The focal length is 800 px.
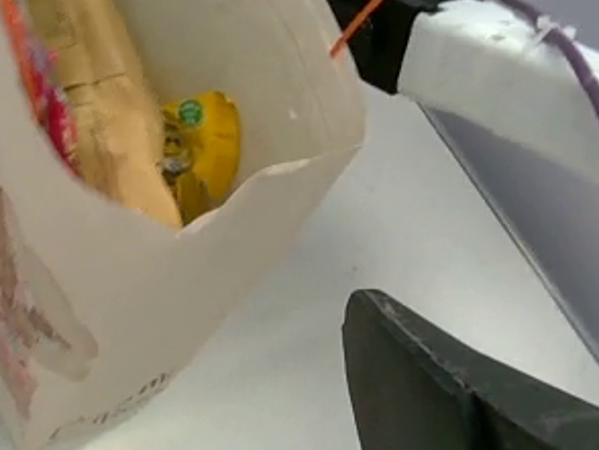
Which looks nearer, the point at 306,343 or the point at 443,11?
the point at 443,11

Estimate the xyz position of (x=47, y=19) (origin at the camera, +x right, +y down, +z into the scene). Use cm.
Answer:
(-11.6, -9.6, 35.7)

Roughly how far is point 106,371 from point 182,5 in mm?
193

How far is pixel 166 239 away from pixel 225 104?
0.471ft

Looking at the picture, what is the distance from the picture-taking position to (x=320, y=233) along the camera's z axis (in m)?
0.689

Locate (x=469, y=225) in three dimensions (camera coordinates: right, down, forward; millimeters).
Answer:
(155, 0, 784)

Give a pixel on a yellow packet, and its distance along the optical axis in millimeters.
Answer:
(206, 139), 405 millimeters

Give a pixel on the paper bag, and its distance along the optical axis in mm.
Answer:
(58, 300), 338 mm

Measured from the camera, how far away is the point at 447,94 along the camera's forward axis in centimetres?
47.5

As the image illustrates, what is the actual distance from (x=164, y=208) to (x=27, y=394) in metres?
0.163

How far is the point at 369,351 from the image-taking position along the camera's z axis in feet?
0.444

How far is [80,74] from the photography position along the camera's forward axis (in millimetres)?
342

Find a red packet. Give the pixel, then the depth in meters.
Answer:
(60, 119), 0.291 meters

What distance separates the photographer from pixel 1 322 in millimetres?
413

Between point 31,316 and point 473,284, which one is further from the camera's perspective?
point 473,284

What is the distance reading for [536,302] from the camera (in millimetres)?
772

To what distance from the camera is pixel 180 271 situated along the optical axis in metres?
0.310

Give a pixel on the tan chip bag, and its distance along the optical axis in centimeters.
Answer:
[90,53], 34.7 centimeters

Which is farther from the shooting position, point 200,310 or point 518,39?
point 518,39

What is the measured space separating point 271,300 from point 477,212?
264 mm

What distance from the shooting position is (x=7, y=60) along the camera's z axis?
287mm
